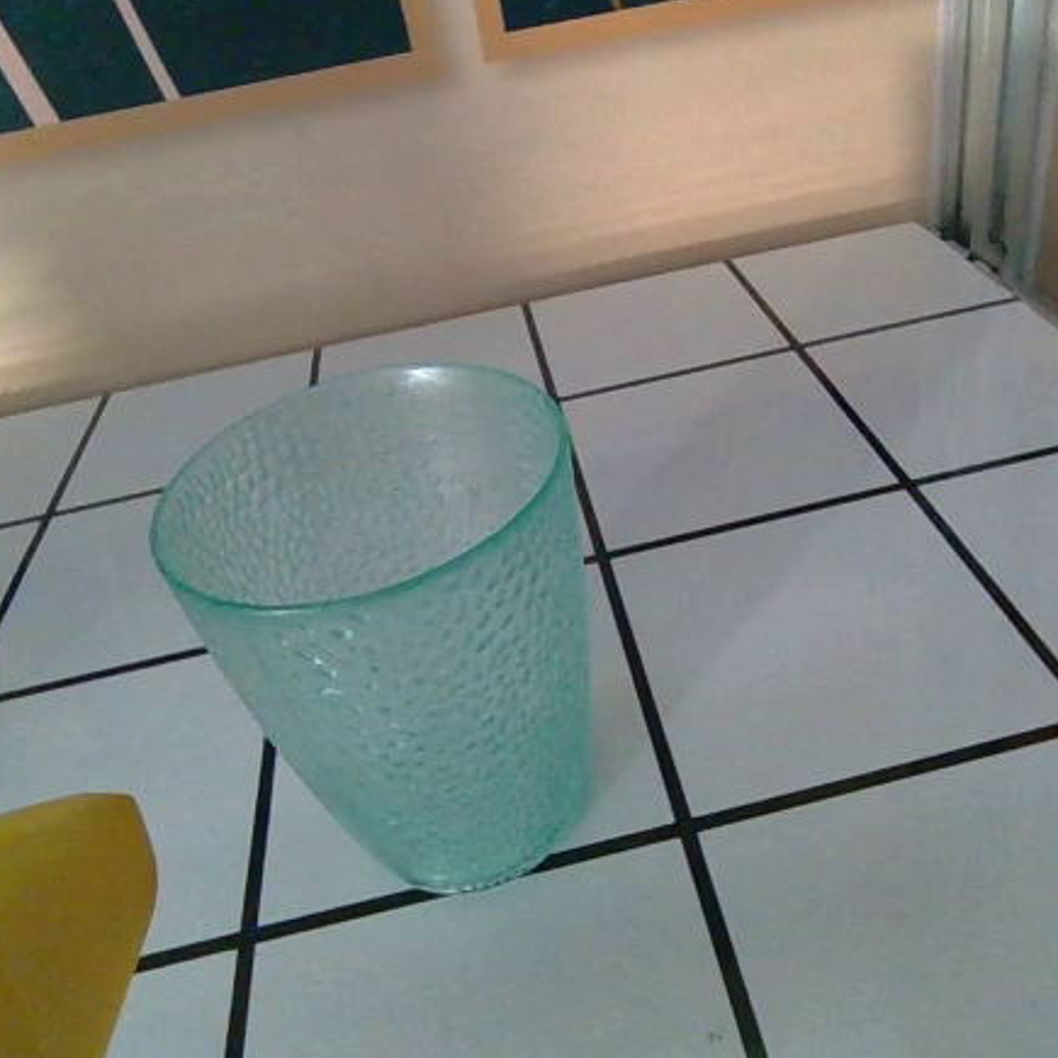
How much does the pale teal dimpled plastic cup measure along its longest side? Reply in plain English.
=> close to 11.3 cm
How far does the camera sit from the pale teal dimpled plastic cup? Reply in plain English.
=> Depth: 14.9 cm.
Hey, how wide's the pale teal dimpled plastic cup? Reply in plain English.
=> The pale teal dimpled plastic cup: about 6.8 cm.
